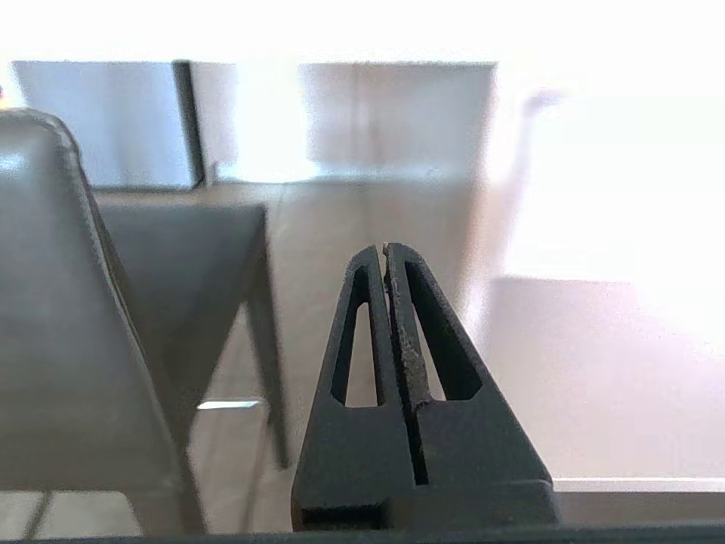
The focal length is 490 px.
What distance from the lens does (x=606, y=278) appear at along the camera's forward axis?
721 mm

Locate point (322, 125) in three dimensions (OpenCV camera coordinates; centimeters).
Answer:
(-16.9, -61.9, 205.4)

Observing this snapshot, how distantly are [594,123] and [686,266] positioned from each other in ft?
0.912

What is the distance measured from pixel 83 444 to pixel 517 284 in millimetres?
588

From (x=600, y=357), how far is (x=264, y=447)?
27.27 inches

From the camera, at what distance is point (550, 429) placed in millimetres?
485

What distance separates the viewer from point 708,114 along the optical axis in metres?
0.587

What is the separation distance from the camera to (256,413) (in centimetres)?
107.6

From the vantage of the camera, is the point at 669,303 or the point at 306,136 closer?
the point at 669,303

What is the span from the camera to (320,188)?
2105 millimetres

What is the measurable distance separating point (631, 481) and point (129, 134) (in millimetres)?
2068

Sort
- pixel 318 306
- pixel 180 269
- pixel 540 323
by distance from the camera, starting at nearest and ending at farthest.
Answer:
pixel 180 269 → pixel 540 323 → pixel 318 306

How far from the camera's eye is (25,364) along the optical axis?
10.32 inches

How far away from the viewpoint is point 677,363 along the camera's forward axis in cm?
57.9

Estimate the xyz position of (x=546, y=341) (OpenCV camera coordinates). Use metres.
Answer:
(0.228, 0.086, 0.605)

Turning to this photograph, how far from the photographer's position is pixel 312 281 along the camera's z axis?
1.528m

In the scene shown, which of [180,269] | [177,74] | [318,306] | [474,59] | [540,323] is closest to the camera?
[474,59]

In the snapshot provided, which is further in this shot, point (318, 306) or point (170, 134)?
point (170, 134)

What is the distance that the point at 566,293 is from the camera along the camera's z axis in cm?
70.2

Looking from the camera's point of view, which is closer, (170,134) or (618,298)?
(618,298)

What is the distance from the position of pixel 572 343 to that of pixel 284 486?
2.020ft

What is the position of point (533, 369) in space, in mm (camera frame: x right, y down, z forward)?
(197, 112, 560)

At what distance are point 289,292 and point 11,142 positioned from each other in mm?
1281
